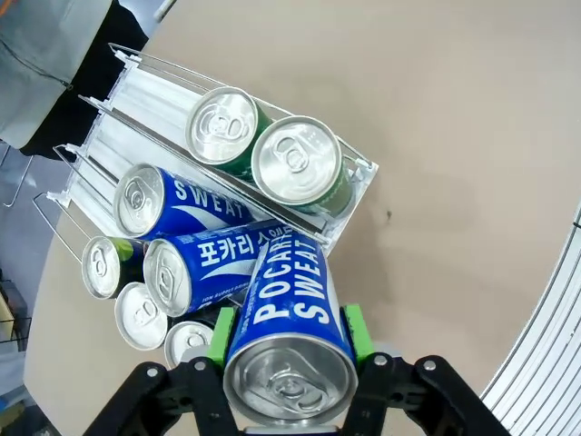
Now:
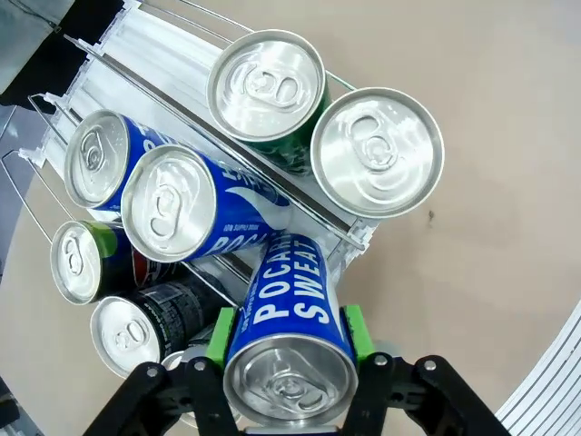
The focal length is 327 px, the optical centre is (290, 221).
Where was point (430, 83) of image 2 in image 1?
[377, 101]
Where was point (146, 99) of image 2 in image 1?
[151, 144]
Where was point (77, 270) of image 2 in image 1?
[102, 272]
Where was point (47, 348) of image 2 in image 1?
[77, 364]
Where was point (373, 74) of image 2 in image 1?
[328, 102]
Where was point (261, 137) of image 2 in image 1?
[220, 161]
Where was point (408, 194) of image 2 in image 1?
[322, 184]
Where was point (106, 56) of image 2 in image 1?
[115, 110]
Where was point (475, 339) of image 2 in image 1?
[446, 318]
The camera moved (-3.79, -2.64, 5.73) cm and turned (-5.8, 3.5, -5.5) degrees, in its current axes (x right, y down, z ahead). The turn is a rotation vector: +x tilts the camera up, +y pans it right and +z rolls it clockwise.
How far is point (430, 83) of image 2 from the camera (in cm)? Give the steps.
Match in image 1: (377, 101)
Lens distortion: too large to triangulate
Estimated depth ≈ 24.8 cm
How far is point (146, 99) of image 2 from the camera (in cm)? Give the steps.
Match in image 1: (151, 144)
Lens distortion: too large to triangulate
Estimated depth ≈ 29.2 cm
